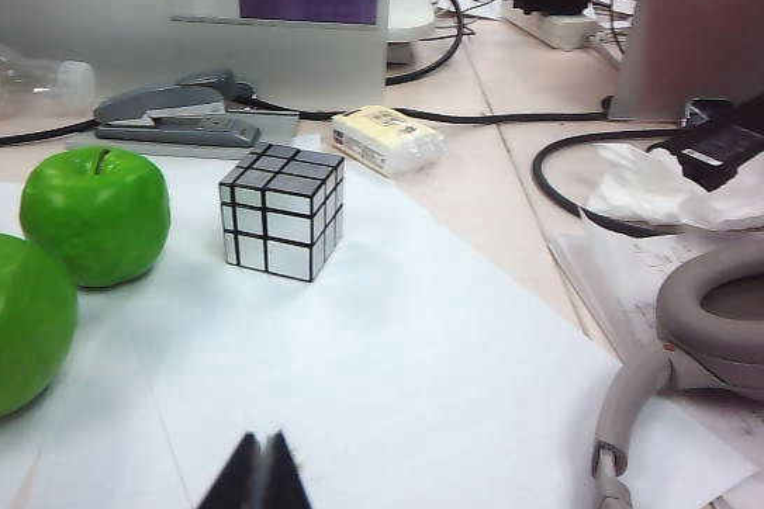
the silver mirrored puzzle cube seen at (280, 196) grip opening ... 7.5 centimeters
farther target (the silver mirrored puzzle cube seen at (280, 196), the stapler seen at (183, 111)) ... The stapler
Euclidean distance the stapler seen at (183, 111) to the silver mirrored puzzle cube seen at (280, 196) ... 20.6 centimeters
